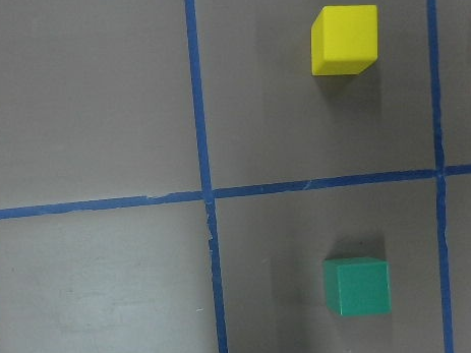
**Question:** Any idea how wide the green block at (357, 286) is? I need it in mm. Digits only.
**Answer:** 59

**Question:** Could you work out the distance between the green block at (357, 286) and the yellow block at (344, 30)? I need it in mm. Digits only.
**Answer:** 234

